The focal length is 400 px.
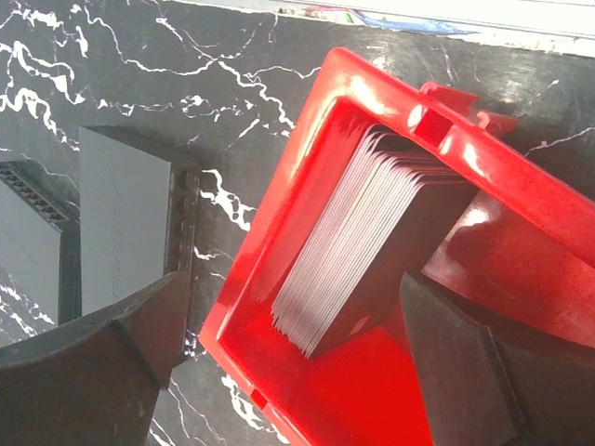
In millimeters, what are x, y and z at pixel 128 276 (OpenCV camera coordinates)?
(-118, 38, 282)

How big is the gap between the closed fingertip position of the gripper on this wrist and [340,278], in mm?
18

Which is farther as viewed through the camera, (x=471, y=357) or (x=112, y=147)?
(x=112, y=147)

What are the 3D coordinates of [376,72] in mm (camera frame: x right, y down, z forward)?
(19, -37, 99)

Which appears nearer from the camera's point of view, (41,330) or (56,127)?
(56,127)

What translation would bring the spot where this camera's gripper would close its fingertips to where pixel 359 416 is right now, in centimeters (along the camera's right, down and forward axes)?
(2.5, 5.2, 0.1)

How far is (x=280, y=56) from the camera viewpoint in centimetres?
20.5

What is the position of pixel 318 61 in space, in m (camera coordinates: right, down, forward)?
(0.010, -0.077, 0.194)

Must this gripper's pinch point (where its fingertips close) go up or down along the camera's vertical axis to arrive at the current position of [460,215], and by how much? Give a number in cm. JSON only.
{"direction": "up", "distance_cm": 2.4}

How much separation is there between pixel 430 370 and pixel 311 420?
0.05 metres

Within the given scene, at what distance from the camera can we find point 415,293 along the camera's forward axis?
0.13 meters

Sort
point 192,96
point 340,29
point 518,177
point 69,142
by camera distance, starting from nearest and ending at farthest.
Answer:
point 518,177 < point 340,29 < point 192,96 < point 69,142

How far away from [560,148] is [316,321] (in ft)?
0.36

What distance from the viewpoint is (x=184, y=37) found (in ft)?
0.79

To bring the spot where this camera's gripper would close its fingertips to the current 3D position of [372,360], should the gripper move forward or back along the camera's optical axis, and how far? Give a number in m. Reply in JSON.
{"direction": "forward", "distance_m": 0.027}

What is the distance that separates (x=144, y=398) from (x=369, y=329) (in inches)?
4.45

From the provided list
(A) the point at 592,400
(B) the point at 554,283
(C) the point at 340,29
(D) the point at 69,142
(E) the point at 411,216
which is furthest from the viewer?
(D) the point at 69,142

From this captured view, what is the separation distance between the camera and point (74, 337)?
0.273 feet

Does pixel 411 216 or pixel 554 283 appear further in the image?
pixel 554 283

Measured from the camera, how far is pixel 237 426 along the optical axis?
0.929ft

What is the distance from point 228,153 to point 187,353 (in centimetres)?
15.8

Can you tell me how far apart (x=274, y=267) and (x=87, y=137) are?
20.4cm

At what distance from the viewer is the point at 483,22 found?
0.17 m

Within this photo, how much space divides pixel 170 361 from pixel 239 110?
0.15 meters

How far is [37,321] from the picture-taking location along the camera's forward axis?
460 millimetres

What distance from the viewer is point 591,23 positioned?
0.15 metres

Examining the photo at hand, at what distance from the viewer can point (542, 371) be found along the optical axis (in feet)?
0.20
